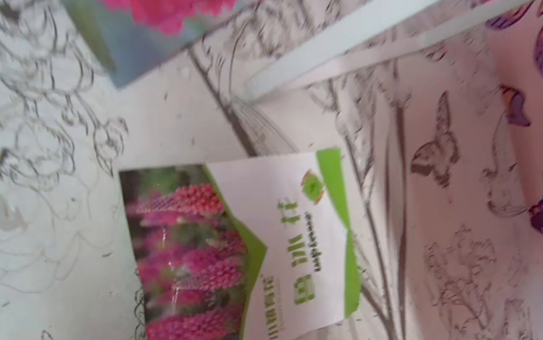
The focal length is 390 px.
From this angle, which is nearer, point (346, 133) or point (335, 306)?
point (335, 306)

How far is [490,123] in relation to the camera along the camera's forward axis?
427 millimetres

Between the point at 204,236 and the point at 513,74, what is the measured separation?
1.418 feet

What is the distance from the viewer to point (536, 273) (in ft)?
1.520

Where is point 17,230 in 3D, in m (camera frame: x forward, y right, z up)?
(0.148, -0.100, -0.022)

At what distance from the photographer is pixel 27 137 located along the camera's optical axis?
156mm

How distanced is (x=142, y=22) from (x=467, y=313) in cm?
34.7

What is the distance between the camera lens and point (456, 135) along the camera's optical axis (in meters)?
0.377

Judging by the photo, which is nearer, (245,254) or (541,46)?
(245,254)

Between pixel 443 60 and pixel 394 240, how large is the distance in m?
0.175

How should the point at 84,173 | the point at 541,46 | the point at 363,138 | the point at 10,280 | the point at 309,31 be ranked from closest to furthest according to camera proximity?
the point at 10,280 → the point at 84,173 → the point at 309,31 → the point at 363,138 → the point at 541,46

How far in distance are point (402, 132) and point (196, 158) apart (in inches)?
7.45

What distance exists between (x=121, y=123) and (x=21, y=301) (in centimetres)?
8.1

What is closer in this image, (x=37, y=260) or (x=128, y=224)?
(x=37, y=260)

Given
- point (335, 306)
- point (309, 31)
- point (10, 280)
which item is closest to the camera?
point (10, 280)

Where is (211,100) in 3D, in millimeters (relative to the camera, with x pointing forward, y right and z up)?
(214, -33, 34)

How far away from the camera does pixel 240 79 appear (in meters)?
0.227

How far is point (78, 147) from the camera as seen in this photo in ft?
0.549

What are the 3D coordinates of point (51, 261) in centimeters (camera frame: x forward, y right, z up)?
(15.4, -9.0, -3.5)

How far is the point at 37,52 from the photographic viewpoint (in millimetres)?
163

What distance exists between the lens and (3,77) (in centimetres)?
15.4

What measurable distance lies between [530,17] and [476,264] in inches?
10.10

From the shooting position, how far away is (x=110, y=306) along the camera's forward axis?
16.5cm
